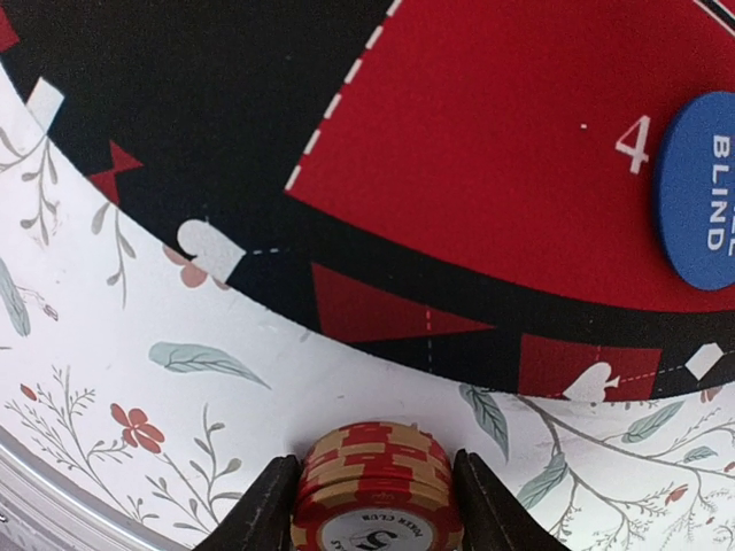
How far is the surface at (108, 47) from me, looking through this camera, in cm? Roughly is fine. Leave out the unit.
6
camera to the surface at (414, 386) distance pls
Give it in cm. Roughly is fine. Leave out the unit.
9
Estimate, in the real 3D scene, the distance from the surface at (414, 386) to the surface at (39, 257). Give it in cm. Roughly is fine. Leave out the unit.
10
